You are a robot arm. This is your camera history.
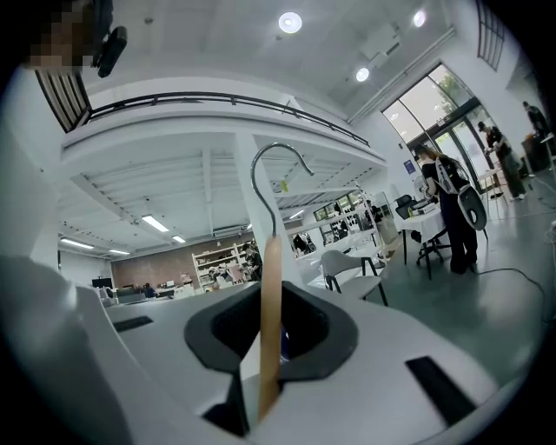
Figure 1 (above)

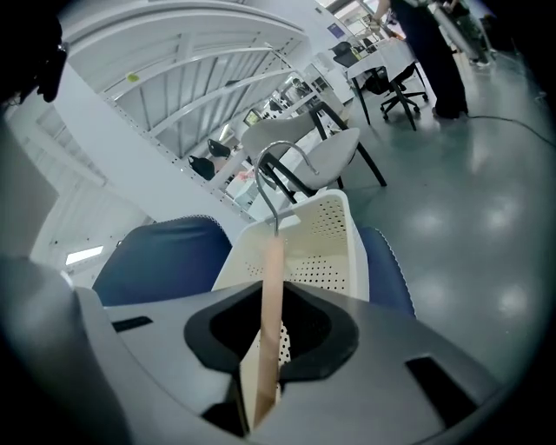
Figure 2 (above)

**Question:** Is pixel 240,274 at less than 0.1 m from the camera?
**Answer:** No.

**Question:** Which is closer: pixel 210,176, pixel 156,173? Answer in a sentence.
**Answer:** Between pixel 210,176 and pixel 156,173, the one that comes first in depth is pixel 156,173.

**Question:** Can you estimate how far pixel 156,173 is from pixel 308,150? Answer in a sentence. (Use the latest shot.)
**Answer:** A string stretched from pixel 308,150 to pixel 156,173 would measure 1.13 m.

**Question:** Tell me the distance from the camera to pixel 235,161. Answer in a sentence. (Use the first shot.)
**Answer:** Seen from the camera, pixel 235,161 lies at a depth of 1.46 m.

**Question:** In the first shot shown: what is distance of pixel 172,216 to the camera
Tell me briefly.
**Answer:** The camera is separated from pixel 172,216 by 3.06 m.

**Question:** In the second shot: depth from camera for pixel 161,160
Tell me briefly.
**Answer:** Pixel 161,160 has a depth from the camera of 0.40 m.

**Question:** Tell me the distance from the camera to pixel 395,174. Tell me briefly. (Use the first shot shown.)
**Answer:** Looking through the camera, pixel 395,174 is about 3.79 m away.

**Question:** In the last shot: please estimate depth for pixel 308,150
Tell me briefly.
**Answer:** The depth at pixel 308,150 is 1.10 m.

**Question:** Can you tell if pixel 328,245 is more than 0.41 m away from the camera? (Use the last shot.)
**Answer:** No.

